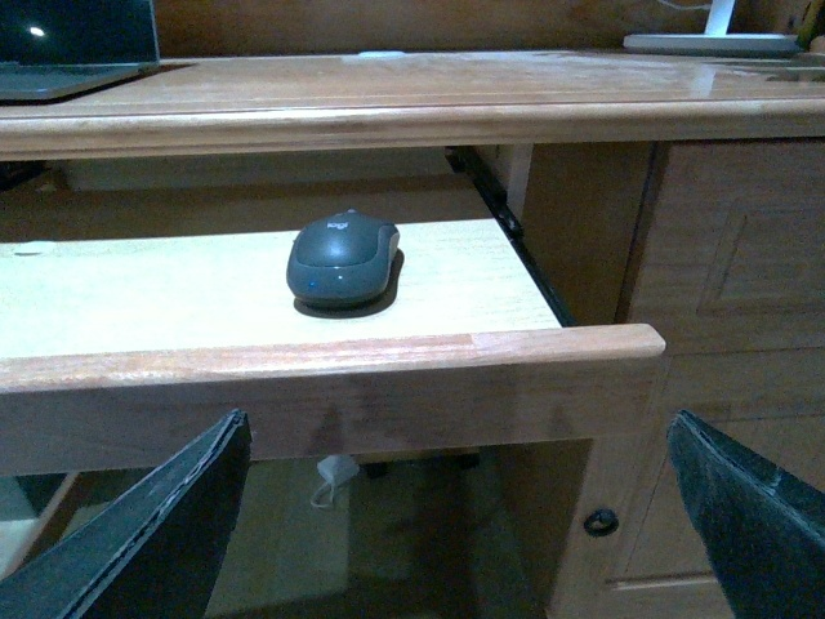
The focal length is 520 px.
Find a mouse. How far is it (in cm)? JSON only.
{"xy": [342, 257], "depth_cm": 26.4}
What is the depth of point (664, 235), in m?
0.415
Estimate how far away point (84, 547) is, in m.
0.065
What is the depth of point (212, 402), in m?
0.203
